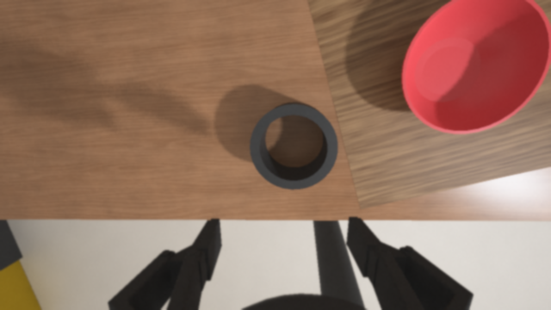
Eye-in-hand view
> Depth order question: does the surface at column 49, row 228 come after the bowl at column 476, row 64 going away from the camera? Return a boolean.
true
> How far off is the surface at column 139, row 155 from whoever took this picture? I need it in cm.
32.1 centimetres
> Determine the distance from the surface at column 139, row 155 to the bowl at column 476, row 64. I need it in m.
0.438 metres
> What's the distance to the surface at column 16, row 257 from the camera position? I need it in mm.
1349 millimetres
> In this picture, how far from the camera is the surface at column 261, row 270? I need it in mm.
1224 millimetres
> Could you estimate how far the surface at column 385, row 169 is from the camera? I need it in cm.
28.9 centimetres
